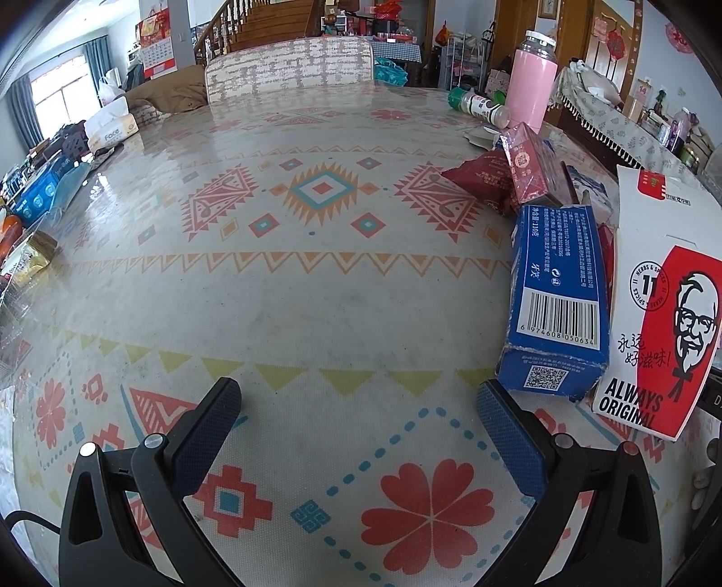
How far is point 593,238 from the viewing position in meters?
0.103

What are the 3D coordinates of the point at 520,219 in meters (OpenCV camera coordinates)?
(0.089, -0.045, 0.130)

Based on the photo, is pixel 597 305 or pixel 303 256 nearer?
pixel 597 305

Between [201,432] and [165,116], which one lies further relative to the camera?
[165,116]

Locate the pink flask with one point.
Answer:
(529, 86)

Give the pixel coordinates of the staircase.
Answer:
[266,22]

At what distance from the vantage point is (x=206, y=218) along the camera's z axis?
0.186m

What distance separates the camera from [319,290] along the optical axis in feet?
0.480

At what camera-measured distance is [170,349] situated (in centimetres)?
12.3

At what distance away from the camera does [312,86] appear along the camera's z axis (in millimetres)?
498

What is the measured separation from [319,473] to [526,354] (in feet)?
0.304

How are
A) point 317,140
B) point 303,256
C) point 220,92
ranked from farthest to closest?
point 220,92 > point 317,140 > point 303,256

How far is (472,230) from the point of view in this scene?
177 mm

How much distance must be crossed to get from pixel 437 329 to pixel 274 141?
27.4 centimetres

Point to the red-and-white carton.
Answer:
(654, 315)

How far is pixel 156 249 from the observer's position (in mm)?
168

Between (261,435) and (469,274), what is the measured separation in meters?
0.138

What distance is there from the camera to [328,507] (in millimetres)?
86

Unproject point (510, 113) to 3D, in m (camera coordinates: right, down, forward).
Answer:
(0.234, -0.292, 0.312)

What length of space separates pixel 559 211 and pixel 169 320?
0.234 metres
